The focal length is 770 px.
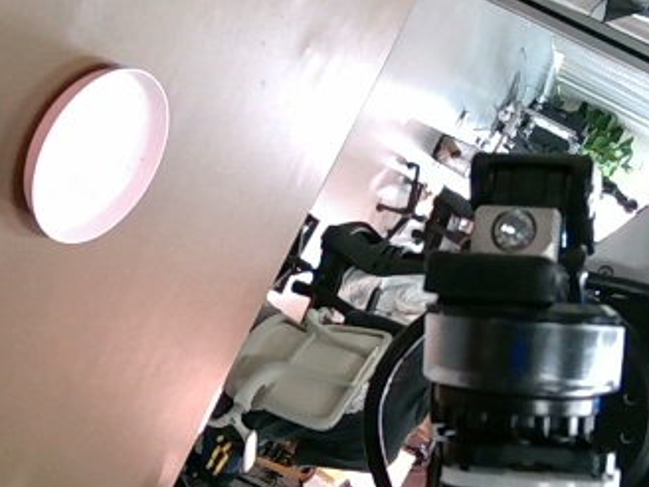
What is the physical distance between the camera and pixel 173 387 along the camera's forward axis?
126.6cm

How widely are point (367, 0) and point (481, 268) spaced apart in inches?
43.99

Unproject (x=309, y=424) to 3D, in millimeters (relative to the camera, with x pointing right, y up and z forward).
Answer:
(-42, -540, 2258)

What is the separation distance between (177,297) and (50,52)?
0.503 m

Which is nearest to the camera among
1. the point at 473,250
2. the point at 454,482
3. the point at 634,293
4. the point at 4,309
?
the point at 454,482

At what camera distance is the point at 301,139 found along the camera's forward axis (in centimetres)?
125.0

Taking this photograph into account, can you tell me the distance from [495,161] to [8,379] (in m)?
0.776

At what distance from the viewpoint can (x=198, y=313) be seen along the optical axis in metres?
1.213

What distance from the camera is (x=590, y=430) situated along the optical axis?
148mm

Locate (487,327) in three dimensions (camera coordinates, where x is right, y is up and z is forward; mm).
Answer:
(32, -16, 145)

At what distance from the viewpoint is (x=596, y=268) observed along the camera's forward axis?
28.2 cm

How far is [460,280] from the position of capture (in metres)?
0.154

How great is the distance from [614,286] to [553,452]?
10.1 cm

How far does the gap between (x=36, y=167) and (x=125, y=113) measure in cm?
12.0

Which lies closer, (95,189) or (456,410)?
(456,410)

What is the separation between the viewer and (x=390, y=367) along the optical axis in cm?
29.3

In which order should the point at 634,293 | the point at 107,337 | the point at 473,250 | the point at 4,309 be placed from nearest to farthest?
the point at 473,250
the point at 634,293
the point at 4,309
the point at 107,337

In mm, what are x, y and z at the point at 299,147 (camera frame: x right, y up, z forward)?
(-36, 151, 1255)

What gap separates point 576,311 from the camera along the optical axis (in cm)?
14.4

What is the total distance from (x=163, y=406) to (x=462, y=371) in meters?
1.179

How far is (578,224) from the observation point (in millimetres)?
177

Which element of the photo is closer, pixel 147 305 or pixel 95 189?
pixel 95 189
